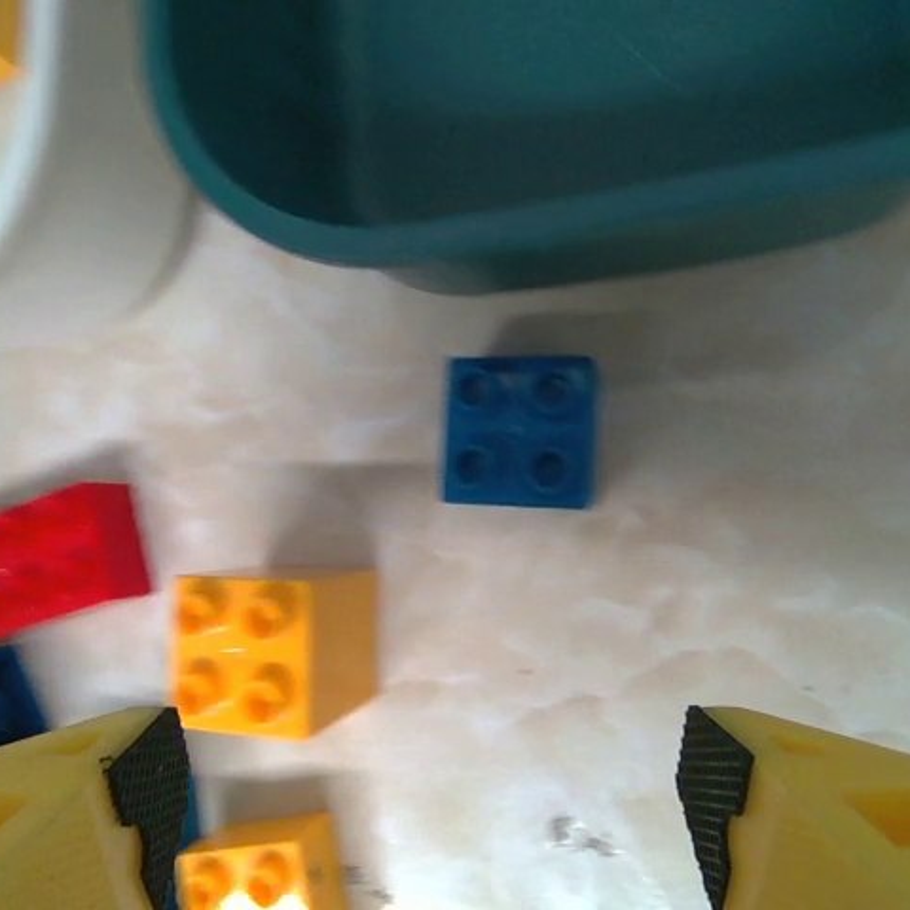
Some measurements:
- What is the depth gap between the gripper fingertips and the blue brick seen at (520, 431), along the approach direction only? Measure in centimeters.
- The blue brick seen at (520, 431): 7.4 cm.
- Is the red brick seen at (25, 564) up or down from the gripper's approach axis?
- The gripper should go down.
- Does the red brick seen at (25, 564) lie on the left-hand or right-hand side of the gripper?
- Left.
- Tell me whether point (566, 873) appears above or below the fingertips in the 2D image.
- In the 2D image, point (566, 873) is below the fingertips.
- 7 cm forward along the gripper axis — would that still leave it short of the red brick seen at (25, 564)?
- yes
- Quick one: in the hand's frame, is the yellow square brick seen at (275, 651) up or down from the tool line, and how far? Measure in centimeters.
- Shift 2.6 cm down.
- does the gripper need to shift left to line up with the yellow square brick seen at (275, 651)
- yes
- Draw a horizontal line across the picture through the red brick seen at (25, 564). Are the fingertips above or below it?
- In the picture, the fingertips are below the red brick seen at (25, 564).
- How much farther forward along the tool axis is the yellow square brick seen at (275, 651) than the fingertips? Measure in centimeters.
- 4.8 cm.
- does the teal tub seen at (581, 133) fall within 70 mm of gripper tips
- no
